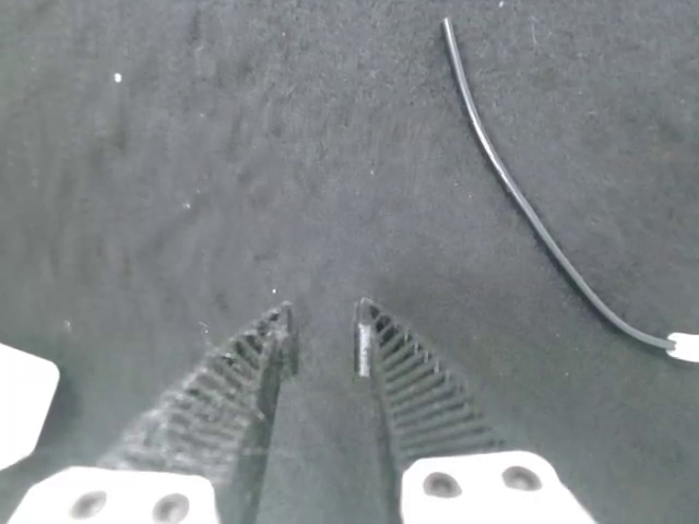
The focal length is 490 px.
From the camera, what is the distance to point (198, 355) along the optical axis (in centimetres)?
15.3

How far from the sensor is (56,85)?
0.156 m

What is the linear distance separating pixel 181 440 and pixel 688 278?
15.3cm

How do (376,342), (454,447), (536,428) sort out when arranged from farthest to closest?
(536,428), (376,342), (454,447)

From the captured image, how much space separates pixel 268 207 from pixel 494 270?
0.073 m

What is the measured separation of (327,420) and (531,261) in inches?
3.14

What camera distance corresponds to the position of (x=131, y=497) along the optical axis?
7.1cm

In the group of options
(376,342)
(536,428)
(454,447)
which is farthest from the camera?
(536,428)

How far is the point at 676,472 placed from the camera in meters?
0.151

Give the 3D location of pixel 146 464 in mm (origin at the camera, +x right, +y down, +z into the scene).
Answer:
(-31, 34, 80)

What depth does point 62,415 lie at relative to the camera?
0.153 meters

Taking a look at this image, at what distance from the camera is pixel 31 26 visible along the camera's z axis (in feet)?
0.512

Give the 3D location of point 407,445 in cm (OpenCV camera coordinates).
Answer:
(1.1, 3.3, 8.5)

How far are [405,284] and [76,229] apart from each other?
0.103 m

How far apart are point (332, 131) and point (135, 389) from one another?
0.100 meters

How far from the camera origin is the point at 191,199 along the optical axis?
154mm

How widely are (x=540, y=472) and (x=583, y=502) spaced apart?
0.308 ft

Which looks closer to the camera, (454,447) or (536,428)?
(454,447)

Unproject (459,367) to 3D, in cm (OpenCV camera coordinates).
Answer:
(3.5, 3.4, 15.2)

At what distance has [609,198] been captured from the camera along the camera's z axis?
15.5 cm

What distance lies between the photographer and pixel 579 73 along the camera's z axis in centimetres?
15.6

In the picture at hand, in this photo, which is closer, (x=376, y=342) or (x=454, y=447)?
(x=454, y=447)

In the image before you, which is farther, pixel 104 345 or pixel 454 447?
pixel 104 345
